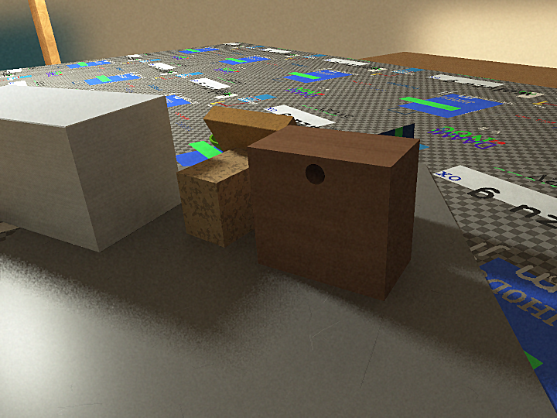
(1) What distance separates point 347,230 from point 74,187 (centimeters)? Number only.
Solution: 22.0
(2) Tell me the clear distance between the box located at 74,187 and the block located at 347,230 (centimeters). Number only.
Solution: 13.2
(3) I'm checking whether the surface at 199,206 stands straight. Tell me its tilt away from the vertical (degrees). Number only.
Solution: 0
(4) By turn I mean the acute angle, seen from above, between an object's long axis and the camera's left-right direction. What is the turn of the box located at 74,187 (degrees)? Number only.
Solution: 30
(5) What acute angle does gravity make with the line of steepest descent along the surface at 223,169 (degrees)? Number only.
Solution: 90
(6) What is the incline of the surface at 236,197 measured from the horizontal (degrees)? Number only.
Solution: 90
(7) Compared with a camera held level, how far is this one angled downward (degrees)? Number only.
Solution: 26
